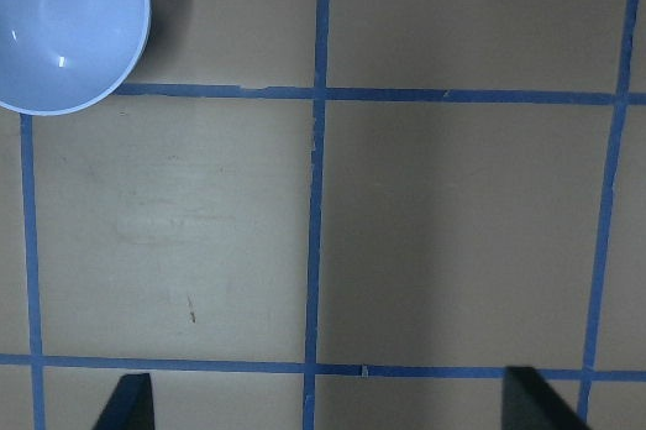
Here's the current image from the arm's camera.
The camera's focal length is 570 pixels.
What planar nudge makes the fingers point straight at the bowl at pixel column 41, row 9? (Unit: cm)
Left by 20.0 cm, up by 15.5 cm
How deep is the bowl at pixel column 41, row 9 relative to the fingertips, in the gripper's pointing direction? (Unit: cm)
Approx. 30.4 cm
